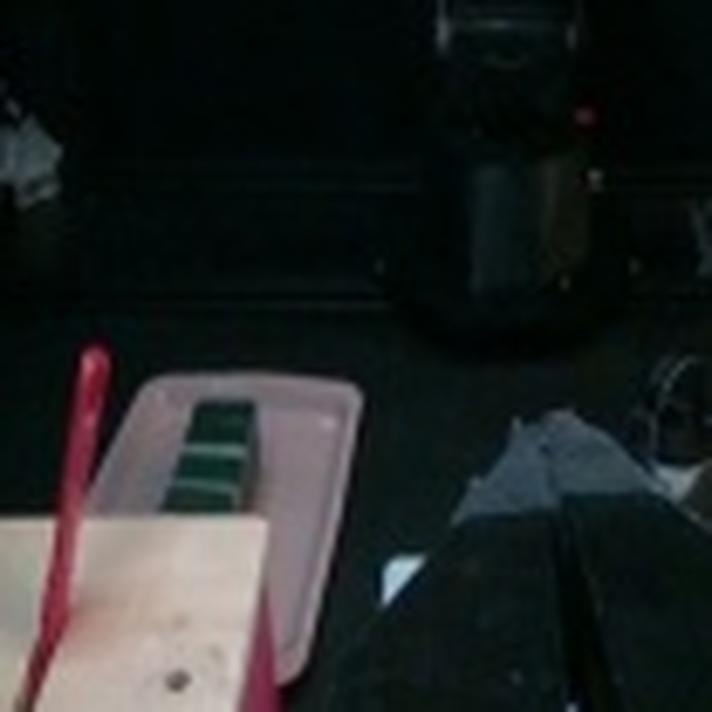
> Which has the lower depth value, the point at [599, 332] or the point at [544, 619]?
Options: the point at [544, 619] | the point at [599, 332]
the point at [544, 619]
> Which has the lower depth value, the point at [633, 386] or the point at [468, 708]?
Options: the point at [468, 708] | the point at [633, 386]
the point at [468, 708]
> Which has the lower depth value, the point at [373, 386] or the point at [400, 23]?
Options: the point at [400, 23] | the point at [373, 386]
the point at [373, 386]
